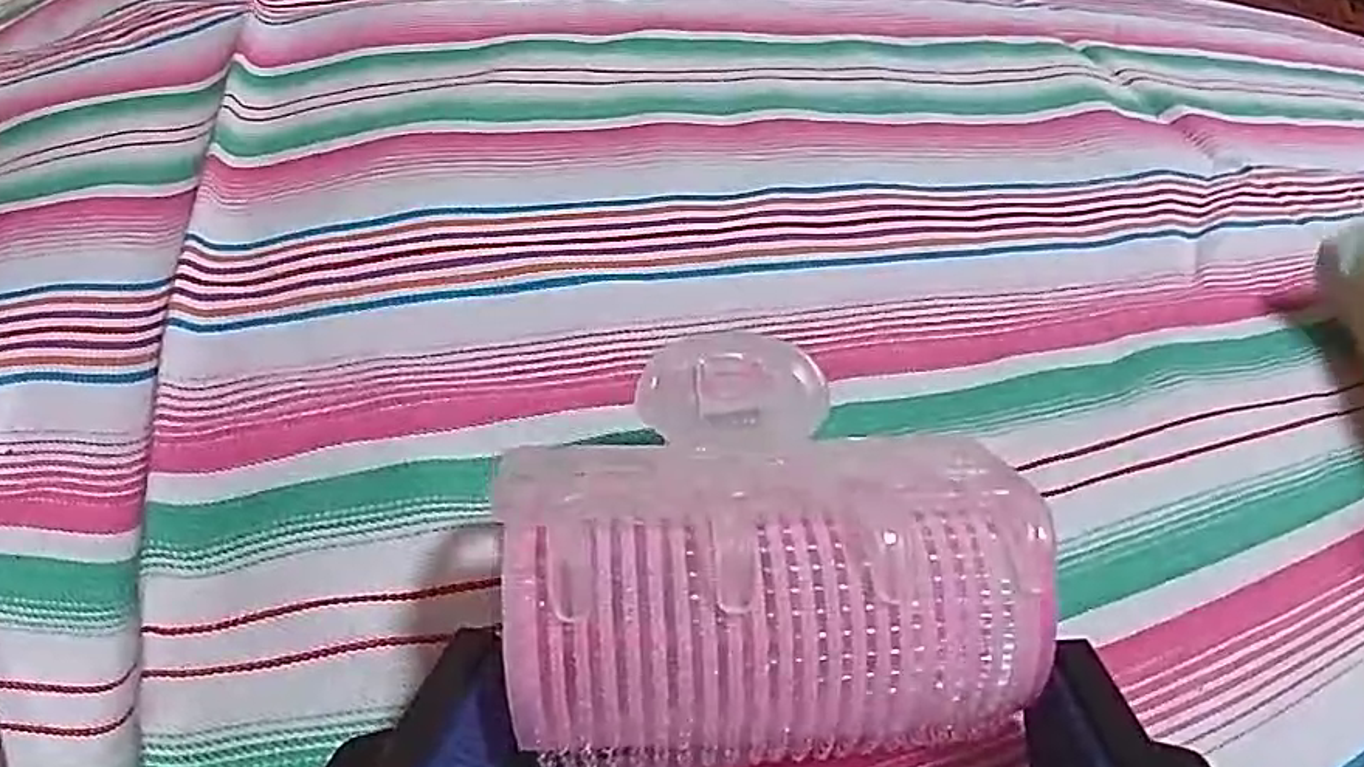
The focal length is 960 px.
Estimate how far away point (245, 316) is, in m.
0.17
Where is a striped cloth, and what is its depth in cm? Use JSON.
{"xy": [636, 178], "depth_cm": 22.7}
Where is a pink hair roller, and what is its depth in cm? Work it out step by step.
Location: (775, 631)
Edge pixels: (498, 574), (1052, 518)
Size in the image = √((1052 - 498)² + (574 - 518)²) = 557 px
True size ≈ 6.5 cm
Depth = focal length · true size / size in the image = 960 · 6.5 / 557 = 11.2 cm
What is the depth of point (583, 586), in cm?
10.2
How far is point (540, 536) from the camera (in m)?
0.10
